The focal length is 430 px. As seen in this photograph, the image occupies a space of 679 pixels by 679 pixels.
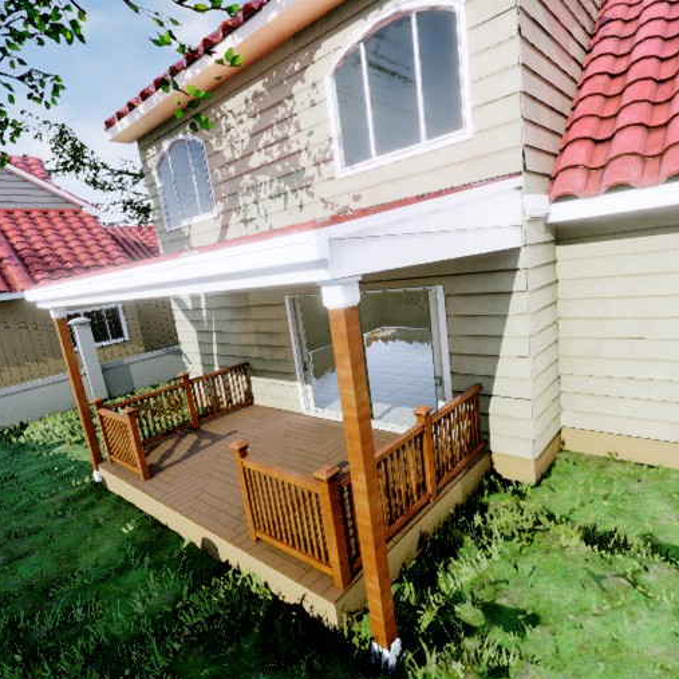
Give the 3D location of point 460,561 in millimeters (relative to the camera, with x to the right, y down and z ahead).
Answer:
(1154, 2134, 4046)

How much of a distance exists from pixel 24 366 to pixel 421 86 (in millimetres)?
14626

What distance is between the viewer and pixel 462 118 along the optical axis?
4858 mm

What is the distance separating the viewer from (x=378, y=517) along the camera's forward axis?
2919mm

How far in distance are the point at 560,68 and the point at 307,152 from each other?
11.0ft

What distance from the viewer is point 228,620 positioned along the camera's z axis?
12.1 ft

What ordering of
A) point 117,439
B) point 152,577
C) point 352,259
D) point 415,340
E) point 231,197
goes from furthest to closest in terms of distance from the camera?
point 415,340 > point 231,197 > point 117,439 > point 152,577 > point 352,259

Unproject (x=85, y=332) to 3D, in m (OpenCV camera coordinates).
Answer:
(-6.88, -0.17, 11.56)

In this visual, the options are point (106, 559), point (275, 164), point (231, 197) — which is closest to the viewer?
point (106, 559)

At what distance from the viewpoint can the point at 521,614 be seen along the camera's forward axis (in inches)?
133

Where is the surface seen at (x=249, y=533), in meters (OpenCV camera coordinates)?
(-0.90, 1.94, 4.21)

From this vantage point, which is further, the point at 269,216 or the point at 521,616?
the point at 269,216

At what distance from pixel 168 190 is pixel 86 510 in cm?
640

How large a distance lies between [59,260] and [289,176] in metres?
12.2

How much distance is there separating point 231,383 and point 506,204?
6637mm

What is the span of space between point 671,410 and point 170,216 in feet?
30.6

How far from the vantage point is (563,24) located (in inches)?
209

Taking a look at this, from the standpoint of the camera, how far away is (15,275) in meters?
13.5

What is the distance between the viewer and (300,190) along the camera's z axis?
6608 mm

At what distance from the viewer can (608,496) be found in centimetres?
476

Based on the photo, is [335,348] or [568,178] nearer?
[335,348]

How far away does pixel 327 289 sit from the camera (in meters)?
2.63

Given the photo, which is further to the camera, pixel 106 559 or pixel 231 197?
pixel 231 197
